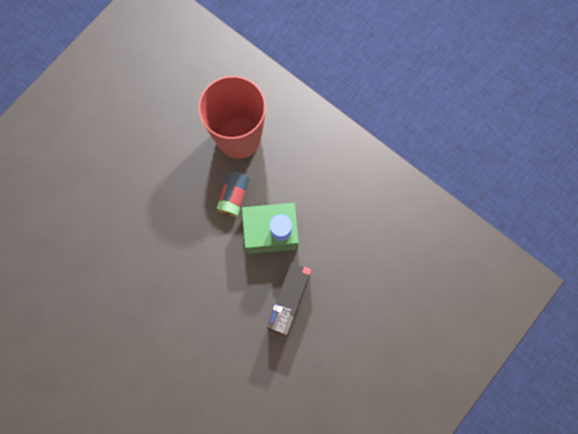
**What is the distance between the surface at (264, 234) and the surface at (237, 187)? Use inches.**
3 inches.

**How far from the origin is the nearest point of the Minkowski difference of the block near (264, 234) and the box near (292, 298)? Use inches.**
1 inch.

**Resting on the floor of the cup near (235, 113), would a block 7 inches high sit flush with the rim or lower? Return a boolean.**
False

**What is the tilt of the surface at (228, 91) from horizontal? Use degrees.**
85°.

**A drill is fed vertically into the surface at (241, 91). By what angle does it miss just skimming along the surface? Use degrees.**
5°.

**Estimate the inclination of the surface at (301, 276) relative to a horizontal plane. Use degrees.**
0°.

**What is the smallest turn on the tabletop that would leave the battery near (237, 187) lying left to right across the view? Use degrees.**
73°.

